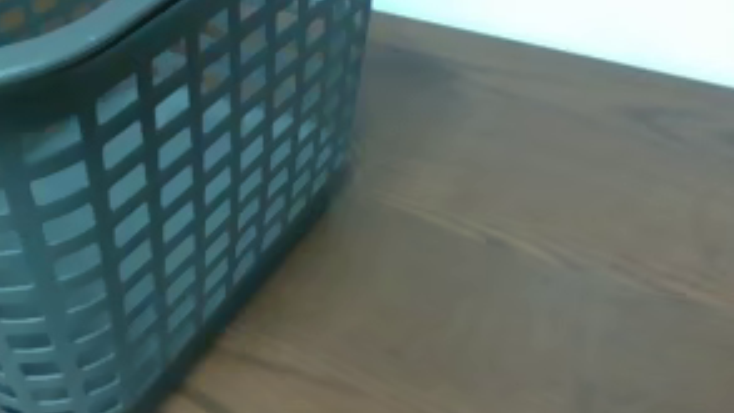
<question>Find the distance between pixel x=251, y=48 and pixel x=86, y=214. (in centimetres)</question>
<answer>I'd say 11.8 cm.</answer>
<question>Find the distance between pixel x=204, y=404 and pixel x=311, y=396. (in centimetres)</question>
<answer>I'd say 6.8 cm.</answer>
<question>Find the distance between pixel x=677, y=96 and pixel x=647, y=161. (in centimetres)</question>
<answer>I'd say 13.3 cm.</answer>
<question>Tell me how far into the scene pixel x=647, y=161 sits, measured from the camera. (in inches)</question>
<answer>Approximately 29.0 in.</answer>
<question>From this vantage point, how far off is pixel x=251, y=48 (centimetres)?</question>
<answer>41.1 cm from the camera.</answer>
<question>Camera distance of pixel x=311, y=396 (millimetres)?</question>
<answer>Approximately 510 mm.</answer>
